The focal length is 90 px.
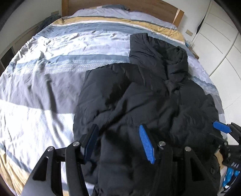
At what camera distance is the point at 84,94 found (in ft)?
0.558

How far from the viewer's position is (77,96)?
0.238 metres

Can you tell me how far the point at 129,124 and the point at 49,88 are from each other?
261 mm

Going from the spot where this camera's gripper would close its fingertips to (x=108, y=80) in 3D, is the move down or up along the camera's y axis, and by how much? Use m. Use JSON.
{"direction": "up", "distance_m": 0.076}

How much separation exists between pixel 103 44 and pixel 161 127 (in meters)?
0.441

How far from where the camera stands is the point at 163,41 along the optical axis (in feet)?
1.301

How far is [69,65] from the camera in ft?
0.959

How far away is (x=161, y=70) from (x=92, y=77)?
0.235m

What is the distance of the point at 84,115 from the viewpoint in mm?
159

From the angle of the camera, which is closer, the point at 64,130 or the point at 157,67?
the point at 64,130

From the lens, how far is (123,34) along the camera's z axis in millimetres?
497

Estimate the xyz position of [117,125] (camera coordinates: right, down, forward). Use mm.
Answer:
(-3, 38, 145)

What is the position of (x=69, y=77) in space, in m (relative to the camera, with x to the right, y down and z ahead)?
(-0.165, -0.080, 0.266)

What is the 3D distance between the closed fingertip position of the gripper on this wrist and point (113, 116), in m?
0.021

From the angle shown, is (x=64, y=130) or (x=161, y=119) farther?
(x=64, y=130)

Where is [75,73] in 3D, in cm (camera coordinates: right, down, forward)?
(-14.8, -9.5, 27.8)

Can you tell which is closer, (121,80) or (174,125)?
(174,125)

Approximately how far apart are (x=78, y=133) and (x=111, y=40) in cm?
48.5

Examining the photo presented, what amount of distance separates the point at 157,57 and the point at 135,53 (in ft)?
0.284

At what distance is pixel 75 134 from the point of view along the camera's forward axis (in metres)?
0.151

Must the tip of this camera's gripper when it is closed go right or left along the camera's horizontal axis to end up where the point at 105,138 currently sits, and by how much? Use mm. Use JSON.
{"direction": "left", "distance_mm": 21}

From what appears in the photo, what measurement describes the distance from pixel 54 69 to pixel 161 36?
3.108 ft

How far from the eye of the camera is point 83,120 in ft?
0.523

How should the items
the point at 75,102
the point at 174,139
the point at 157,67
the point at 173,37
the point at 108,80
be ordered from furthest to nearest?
the point at 173,37
the point at 157,67
the point at 75,102
the point at 108,80
the point at 174,139

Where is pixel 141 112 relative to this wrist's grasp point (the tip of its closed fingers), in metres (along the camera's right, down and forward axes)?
(0.035, -0.018, 0.014)

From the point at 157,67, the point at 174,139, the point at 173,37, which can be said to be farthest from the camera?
the point at 173,37

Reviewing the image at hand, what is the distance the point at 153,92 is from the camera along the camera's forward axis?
17.5 centimetres
